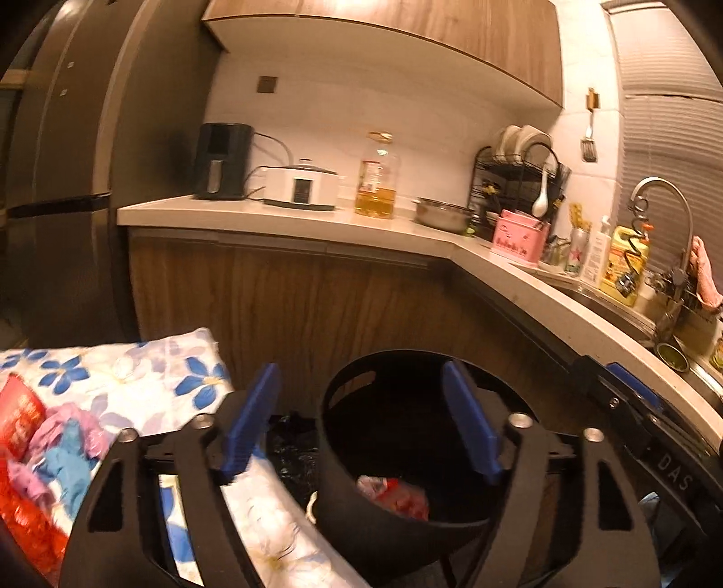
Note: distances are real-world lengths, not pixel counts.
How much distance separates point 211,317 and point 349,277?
1.392 ft

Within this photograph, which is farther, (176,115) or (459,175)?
(459,175)

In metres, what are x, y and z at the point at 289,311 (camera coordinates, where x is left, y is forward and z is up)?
(0.196, 0.766, -0.043)

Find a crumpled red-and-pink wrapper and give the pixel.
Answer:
(398, 490)

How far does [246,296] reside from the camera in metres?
0.730

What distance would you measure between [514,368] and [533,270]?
344 millimetres

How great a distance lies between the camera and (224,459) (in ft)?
0.204

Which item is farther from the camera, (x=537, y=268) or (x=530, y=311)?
(x=537, y=268)

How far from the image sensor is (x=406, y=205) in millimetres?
1245

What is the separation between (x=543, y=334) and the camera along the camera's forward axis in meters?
0.405

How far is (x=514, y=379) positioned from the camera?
18.07 inches

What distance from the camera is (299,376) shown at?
85.8 cm

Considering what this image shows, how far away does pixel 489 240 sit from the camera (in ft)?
3.706

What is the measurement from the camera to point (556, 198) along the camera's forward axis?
2.877 feet

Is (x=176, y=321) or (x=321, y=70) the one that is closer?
(x=176, y=321)

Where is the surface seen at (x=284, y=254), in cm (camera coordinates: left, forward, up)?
(19.7, 70.5, 10.7)

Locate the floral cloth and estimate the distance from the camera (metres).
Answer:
(149, 380), 0.281 metres

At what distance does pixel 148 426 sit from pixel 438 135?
55.96 inches

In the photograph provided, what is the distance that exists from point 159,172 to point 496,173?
145.2 centimetres
